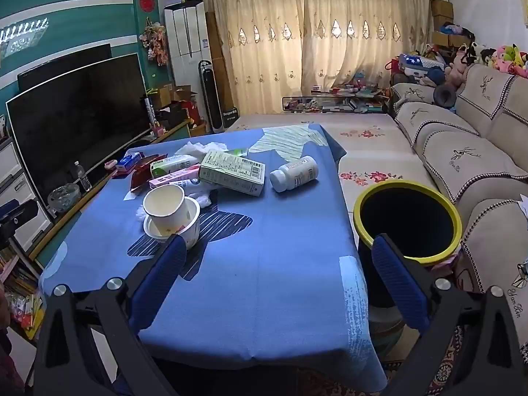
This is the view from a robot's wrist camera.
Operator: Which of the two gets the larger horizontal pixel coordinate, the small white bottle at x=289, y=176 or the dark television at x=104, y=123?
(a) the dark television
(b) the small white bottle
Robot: (b)
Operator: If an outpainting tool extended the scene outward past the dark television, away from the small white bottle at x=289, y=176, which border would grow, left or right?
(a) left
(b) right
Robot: (a)
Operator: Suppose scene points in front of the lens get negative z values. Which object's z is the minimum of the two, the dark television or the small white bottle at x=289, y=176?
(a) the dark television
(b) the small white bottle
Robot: (a)
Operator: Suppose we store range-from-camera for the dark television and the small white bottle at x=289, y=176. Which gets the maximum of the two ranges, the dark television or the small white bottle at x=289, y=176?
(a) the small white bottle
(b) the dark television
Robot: (b)
